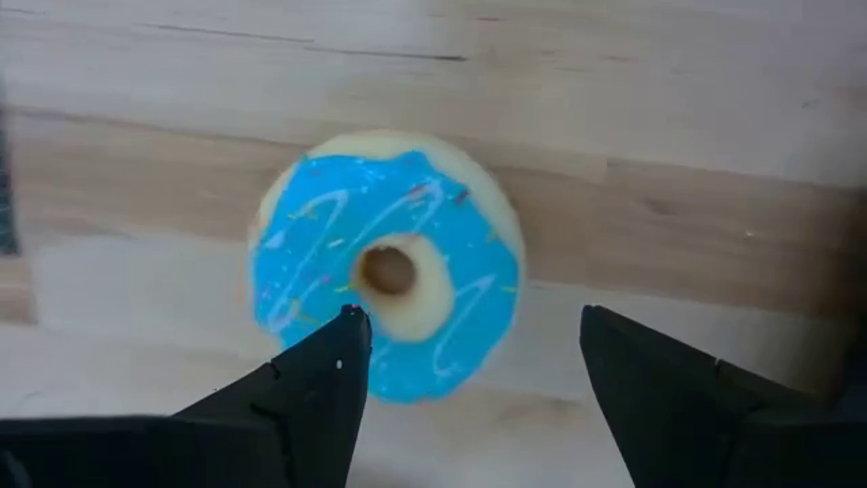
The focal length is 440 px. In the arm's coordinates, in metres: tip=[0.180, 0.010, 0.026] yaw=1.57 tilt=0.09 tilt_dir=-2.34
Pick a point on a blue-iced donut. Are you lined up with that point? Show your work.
Blue-iced donut: pixel (390, 282)
Spot straight below the gripper: (476, 300)
Gap right in the picture ~ -0.026 m
Gap up in the picture ~ -0.001 m
Picture right, in the arm's axes = (cos(yaw), sin(yaw)) = (cos(1.57), sin(1.57)) = (0.001, 1.000)
Picture up, in the arm's axes = (-sin(yaw), cos(yaw)) = (-1.000, 0.001)
Move = gap right * picture right + gap up * picture up = -0.026 * (0.001, 1.000) + (-0.001) * (-1.000, 0.001) = (0.001, -0.026) m
Target = tip + move = (0.180, 0.010) + (0.001, -0.026) = (0.181, -0.016) m
Distance to move = sqrt(0.001**2 + (-0.026)**2) = 0.026 m
Lined up (within 0.02 m)? 0.026 >= 0.02, so no
